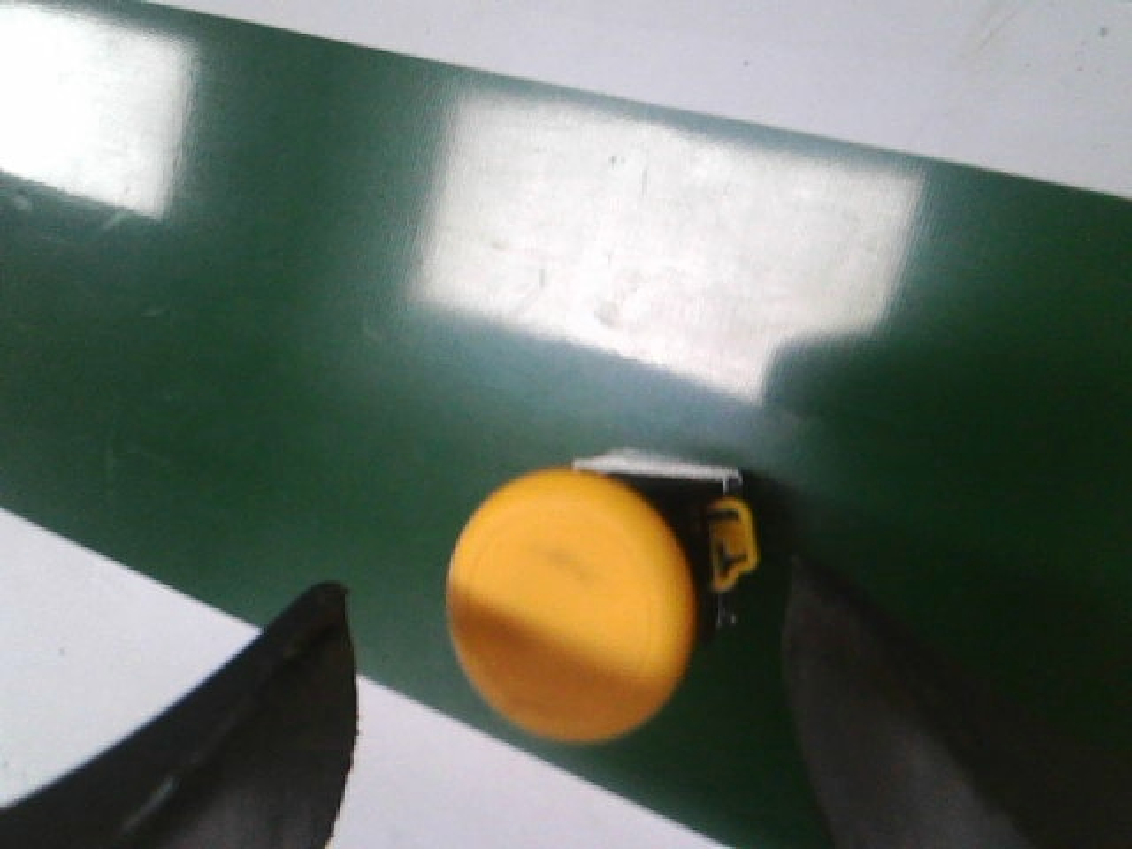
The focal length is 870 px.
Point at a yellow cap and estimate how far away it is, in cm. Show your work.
Pixel: (572, 596)
Opposite edges: (571, 471), (571, 740)
Size in the image = 740 - 471 = 269 px
Physical size: about 4.0 cm
Distance from the camera = focal length * physical size / size in the image = 870 * 4.0 / 269 = 12.9 cm
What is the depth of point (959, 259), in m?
0.175
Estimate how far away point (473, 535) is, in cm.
14.1
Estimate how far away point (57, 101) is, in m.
0.253
